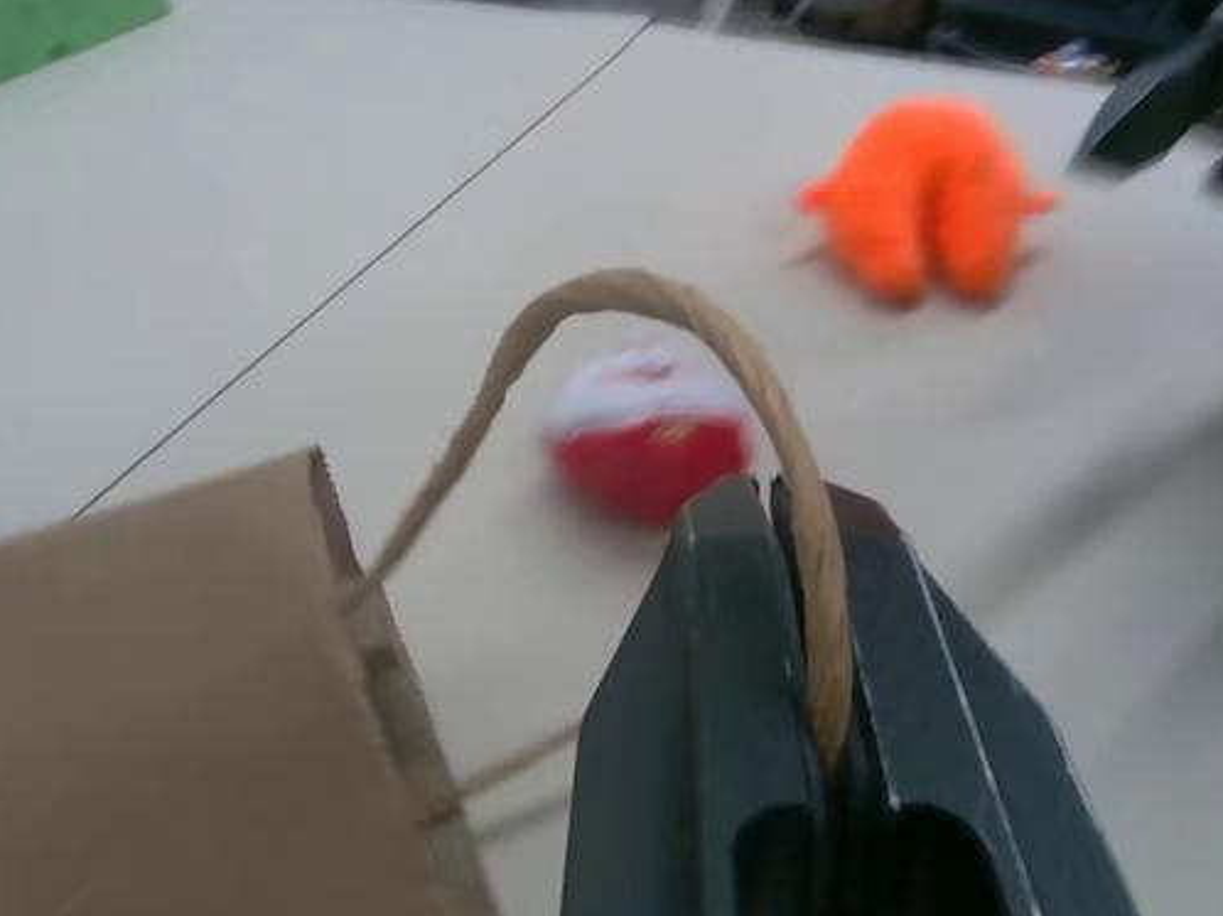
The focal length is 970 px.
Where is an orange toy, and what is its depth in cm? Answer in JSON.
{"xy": [931, 192], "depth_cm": 40.4}
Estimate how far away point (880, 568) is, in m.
0.073
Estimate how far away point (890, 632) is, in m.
0.067
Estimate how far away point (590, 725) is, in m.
0.066
